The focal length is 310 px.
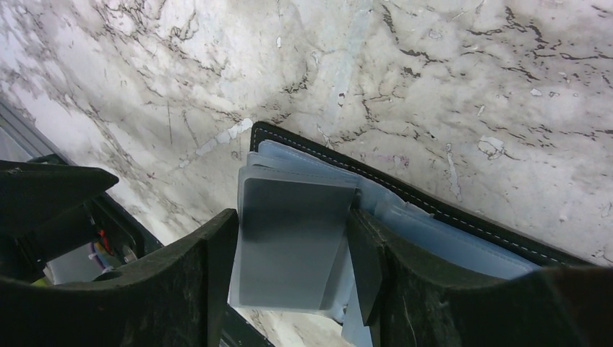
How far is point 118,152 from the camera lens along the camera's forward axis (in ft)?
0.940

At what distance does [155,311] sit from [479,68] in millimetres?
116

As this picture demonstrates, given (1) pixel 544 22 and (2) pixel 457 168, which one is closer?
(1) pixel 544 22

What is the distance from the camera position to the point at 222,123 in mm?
188

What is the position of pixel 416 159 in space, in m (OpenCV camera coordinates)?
(0.044, -0.007, 0.127)

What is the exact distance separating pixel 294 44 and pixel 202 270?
4.00 inches

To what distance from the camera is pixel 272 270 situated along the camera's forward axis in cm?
16.2

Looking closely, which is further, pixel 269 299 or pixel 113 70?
pixel 113 70

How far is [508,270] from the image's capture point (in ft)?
0.372

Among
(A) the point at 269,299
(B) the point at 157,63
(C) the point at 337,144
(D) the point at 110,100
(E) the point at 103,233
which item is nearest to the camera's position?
(C) the point at 337,144

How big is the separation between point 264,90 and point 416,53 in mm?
77

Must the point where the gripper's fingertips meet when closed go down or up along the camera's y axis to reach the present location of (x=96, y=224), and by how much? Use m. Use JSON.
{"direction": "down", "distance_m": 0.038}

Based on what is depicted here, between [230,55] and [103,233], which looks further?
[103,233]

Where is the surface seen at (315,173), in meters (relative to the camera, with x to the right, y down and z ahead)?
(0.003, -0.001, 0.148)

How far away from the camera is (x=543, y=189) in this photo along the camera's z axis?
105 millimetres

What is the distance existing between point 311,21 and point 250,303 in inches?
5.69

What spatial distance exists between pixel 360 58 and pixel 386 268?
82 mm

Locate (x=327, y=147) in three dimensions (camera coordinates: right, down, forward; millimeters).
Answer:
(9, -14, 150)

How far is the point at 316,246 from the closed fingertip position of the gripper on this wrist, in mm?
21

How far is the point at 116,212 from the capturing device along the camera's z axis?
0.343m

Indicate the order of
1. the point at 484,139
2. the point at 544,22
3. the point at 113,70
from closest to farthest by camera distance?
the point at 544,22 → the point at 484,139 → the point at 113,70

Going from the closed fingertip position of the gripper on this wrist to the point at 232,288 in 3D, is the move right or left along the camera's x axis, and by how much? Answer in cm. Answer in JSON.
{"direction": "left", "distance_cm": 3.4}

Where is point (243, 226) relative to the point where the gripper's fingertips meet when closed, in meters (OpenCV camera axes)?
(-0.025, 0.006, 0.002)

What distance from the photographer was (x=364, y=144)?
138 millimetres

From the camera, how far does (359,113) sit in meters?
0.134

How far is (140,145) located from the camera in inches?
10.09

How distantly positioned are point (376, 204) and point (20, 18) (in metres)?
0.389
